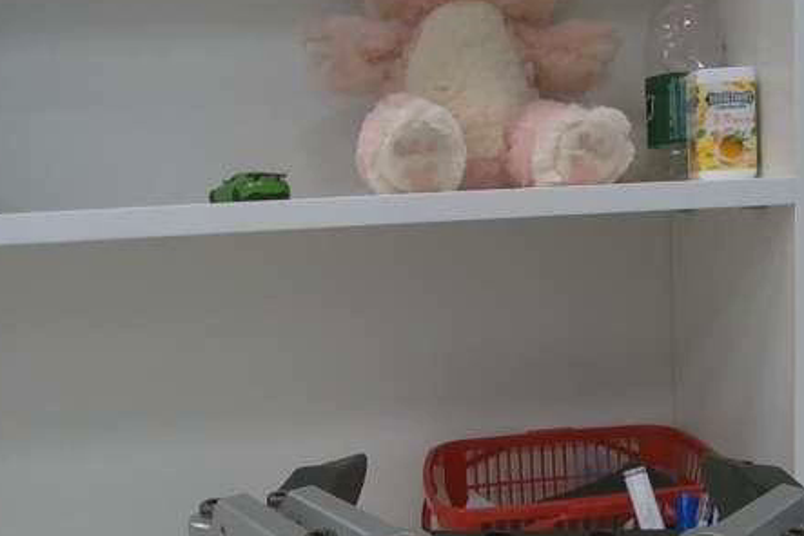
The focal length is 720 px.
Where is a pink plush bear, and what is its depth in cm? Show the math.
Location: (461, 49)
Endpoints: (320, 62), (584, 21)
Apparent size = √((584 − 320)² + (62 − 21)²) = 267 px
Real size ≈ 21.4 cm
Depth = focal length × real size ÷ apparent size = 720 × 21.4 ÷ 267 = 57.7 cm
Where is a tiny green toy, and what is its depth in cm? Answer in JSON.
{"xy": [244, 186], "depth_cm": 50.5}
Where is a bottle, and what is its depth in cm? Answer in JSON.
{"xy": [683, 35], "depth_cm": 55.2}
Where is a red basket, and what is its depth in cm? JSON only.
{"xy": [518, 471], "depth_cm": 71.3}
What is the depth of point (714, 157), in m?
0.51
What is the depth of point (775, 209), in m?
0.50
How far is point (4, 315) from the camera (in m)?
0.65
